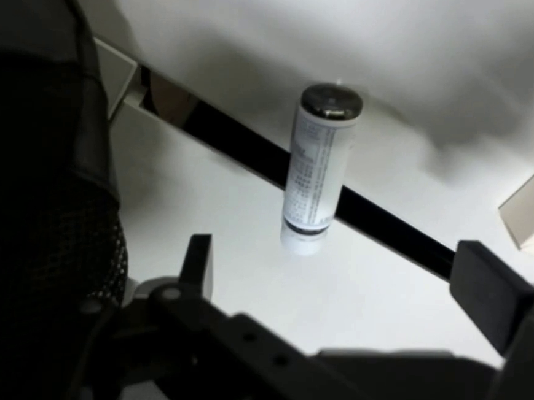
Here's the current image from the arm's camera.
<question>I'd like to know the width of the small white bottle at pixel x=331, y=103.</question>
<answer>24 millimeters.</answer>
